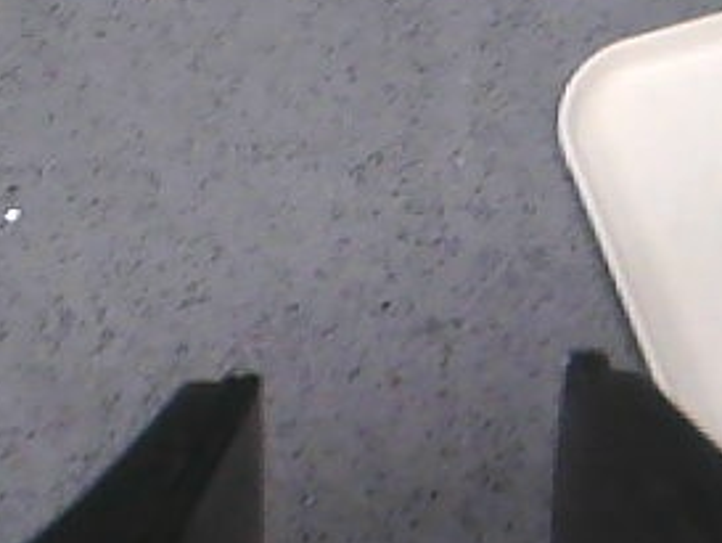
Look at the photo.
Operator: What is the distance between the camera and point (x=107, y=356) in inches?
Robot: 17 inches
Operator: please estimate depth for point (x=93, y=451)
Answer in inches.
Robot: 17 inches
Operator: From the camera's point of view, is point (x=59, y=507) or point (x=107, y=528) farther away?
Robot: Point (x=59, y=507)
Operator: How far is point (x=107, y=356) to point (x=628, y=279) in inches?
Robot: 7 inches
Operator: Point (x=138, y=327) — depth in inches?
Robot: 17 inches
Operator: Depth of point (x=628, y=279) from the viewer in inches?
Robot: 17 inches
